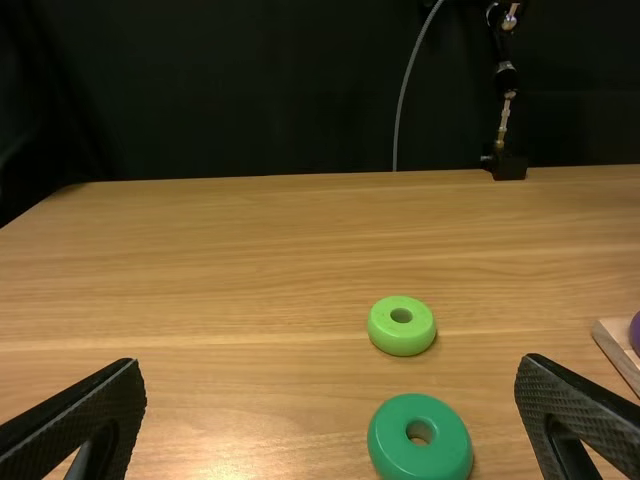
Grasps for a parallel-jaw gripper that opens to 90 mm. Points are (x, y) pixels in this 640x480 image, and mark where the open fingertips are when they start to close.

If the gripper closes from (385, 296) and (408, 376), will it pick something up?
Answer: Yes

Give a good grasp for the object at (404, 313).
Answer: [[355, 325], [448, 337]]

